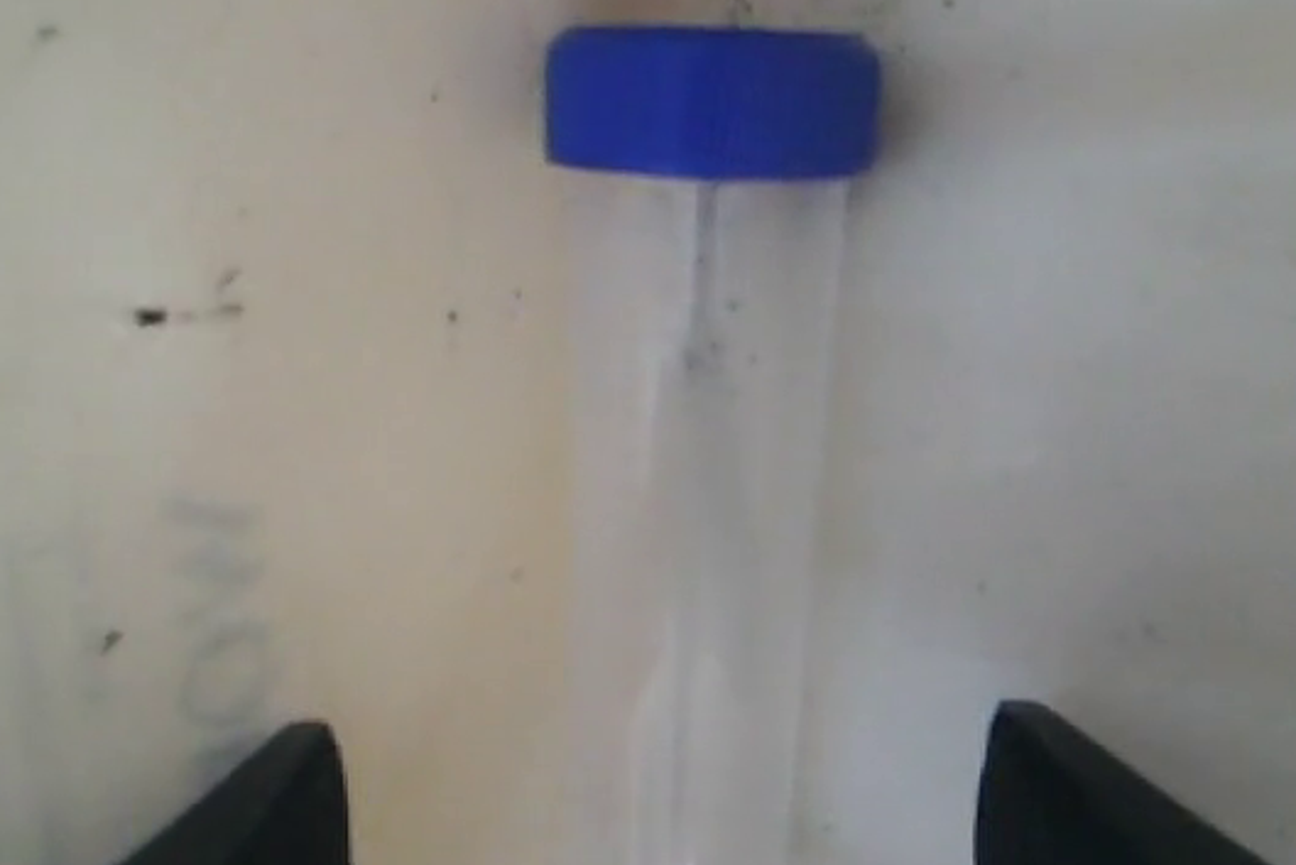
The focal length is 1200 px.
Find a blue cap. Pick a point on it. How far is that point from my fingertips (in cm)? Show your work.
Where the fingertips would meet: pixel (652, 800), depth ~ 12.0 cm
Blue cap: pixel (674, 101), depth ~ 10.0 cm
Forward = object depth - fingertip depth = 10.0 - 12.0 = -2.0 cm
Right of the fingertips ~ 0.2 cm
Down from the fingertips ~ -6.3 cm
Distance = sqrt(forward**2 + right**2 + down**2) = sqrt((-2.0)**2 + 0.2**2 + (-6.3)**2) = 6.6 cm
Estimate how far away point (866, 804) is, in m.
0.138
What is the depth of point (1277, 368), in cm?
10.7
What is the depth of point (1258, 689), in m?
0.113
